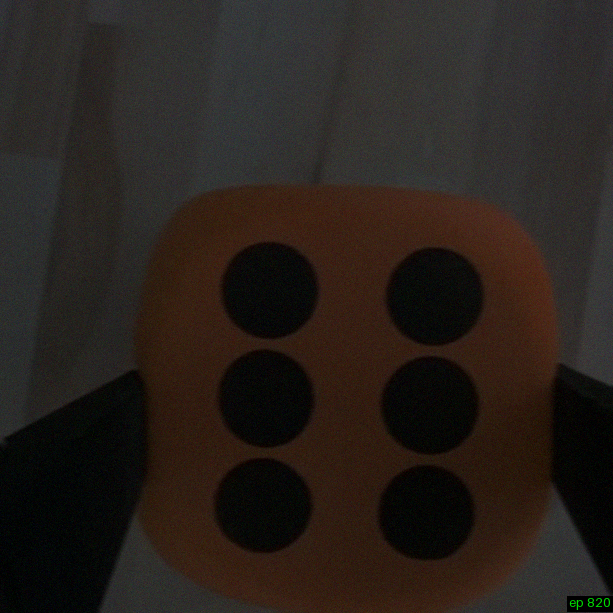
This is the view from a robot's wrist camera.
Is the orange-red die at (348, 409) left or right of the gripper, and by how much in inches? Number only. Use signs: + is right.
-0.1

